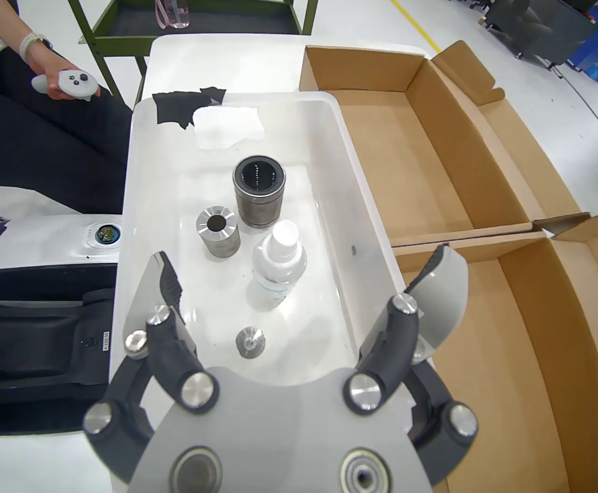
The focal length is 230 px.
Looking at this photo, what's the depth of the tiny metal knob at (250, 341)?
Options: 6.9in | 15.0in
6.9in
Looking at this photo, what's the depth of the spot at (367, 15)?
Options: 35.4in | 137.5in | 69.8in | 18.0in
69.8in
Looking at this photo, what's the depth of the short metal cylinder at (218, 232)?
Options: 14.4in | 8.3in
8.3in
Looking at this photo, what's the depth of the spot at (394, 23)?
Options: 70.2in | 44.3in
70.2in
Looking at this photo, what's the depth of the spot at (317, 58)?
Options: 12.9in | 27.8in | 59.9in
12.9in
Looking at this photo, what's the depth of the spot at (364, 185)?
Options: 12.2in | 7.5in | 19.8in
7.5in
